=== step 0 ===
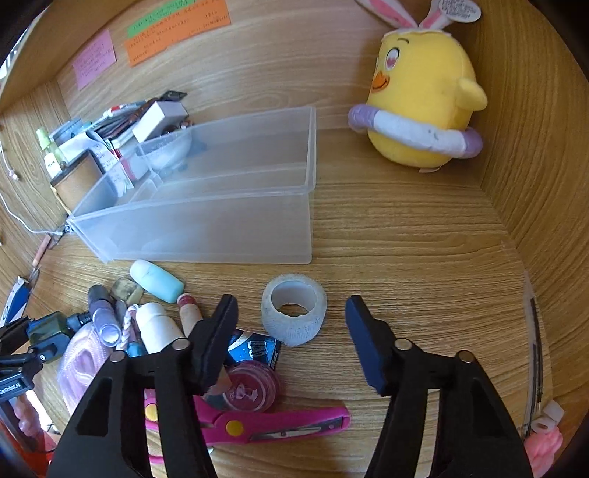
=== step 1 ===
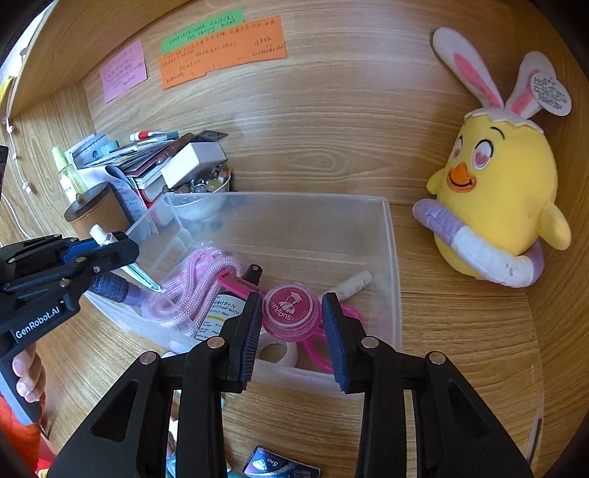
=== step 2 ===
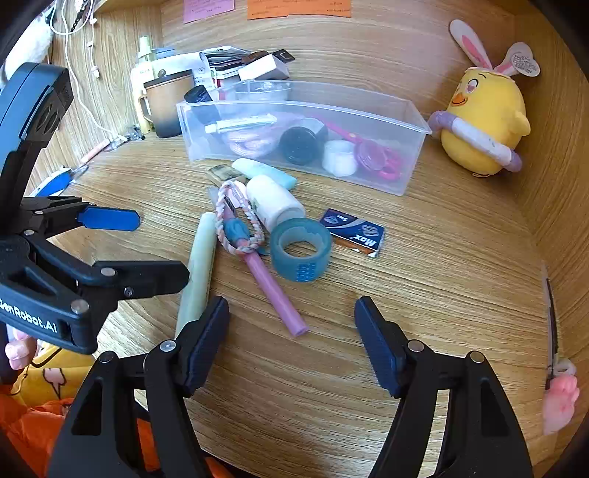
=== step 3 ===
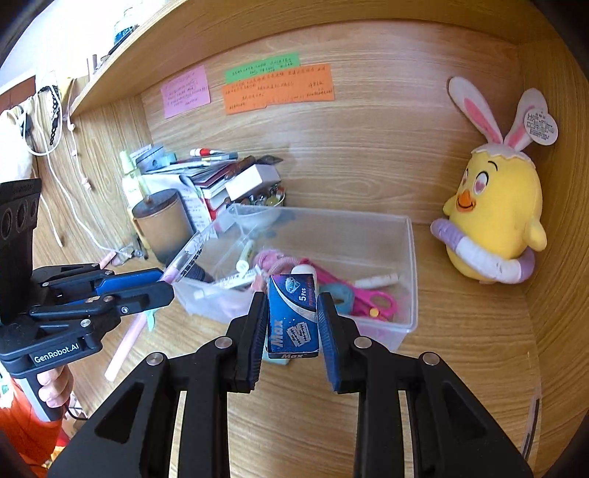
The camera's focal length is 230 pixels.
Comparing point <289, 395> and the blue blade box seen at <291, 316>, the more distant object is point <289, 395>.
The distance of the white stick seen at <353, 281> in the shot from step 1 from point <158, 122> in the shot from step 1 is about 40 centimeters.
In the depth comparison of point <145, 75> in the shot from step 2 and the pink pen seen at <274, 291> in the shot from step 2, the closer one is the pink pen seen at <274, 291> in the shot from step 2.
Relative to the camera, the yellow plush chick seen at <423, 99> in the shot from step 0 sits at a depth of 15 centimeters.
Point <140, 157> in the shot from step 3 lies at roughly 39 centimeters from the camera.
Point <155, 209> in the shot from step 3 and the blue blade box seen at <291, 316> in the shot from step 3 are 30 centimeters apart.
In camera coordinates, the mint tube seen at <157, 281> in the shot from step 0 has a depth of 17 centimeters.
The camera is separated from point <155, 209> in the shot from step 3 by 31 centimeters.
